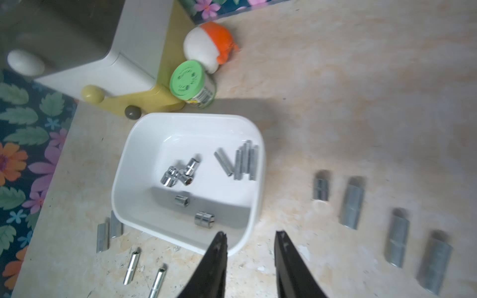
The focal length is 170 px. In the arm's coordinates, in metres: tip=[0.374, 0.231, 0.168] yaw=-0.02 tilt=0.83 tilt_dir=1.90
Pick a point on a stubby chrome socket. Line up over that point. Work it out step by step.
Stubby chrome socket: at (169, 178)
Spot straight below the gripper: (285, 218)
Error right in the image ≈ -0.199 m
Error up in the image ≈ 0.057 m
Image right, in the arm's axes = (cos(yaw), sin(yaw)) = (cos(-0.02), sin(-0.02)) = (1.000, -0.020)
Image up, in the arm's axes = (-sin(yaw), cos(yaw)) = (0.020, 1.000)
Move = error right * image right + error up * image up = -0.199 * (1.000, -0.020) + 0.057 * (0.020, 1.000) = (-0.198, 0.061) m
Goal = tip + move = (0.374, 0.231) + (-0.198, 0.061) = (0.176, 0.292) m
Length of the move = sqrt((-0.198)^2 + 0.061^2) = 0.207 m
Already lined up (within 0.02 m)? 0.207 >= 0.02, so no
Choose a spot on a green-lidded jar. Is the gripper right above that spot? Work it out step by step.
Green-lidded jar: at (192, 86)
Spot straight below the gripper: (285, 218)
Error right in the image ≈ -0.134 m
Error up in the image ≈ 0.195 m
Image right, in the arm's axes = (cos(yaw), sin(yaw)) = (cos(-0.02), sin(-0.02)) = (1.000, -0.020)
Image up, in the arm's axes = (-sin(yaw), cos(yaw)) = (0.020, 1.000)
Move = error right * image right + error up * image up = -0.134 * (1.000, -0.020) + 0.195 * (0.020, 1.000) = (-0.130, 0.198) m
Goal = tip + move = (0.374, 0.231) + (-0.130, 0.198) = (0.244, 0.429) m
Length of the move = sqrt((-0.130)^2 + 0.198^2) = 0.237 m
Lined up (within 0.02 m)? 0.237 >= 0.02, so no
